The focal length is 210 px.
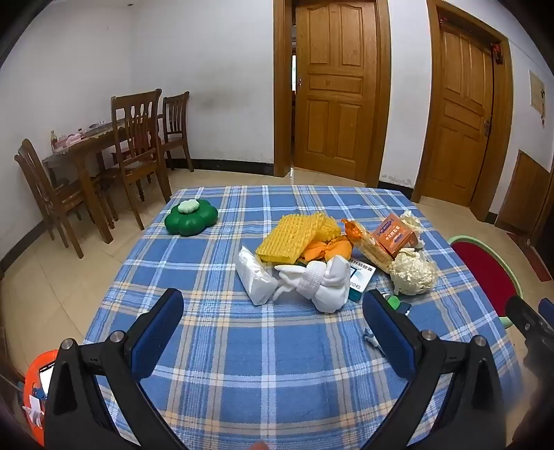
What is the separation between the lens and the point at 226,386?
149 mm

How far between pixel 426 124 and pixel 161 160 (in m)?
2.15

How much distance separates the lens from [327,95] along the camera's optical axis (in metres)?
1.69

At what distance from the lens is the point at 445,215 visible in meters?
1.47

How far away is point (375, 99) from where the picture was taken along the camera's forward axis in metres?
1.47

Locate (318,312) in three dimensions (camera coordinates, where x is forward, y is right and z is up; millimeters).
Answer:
(218, 49, -92)

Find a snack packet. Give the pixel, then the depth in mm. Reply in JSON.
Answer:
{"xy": [369, 248], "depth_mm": 242}

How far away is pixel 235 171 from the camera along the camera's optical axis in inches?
85.11

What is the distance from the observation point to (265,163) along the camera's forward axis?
2014 millimetres

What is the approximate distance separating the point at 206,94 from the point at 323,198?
2.00 metres

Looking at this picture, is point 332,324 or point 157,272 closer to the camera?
point 332,324

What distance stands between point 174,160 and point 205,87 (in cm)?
97.5

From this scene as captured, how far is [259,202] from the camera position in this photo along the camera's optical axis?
0.42 metres

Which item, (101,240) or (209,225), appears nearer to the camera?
(209,225)

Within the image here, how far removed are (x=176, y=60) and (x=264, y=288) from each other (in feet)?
8.37

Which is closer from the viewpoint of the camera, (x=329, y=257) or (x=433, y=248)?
(x=329, y=257)

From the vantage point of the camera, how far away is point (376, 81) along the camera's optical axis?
4.439 ft

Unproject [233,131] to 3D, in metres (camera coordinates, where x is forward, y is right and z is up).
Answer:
(1.915, -0.402, 0.964)
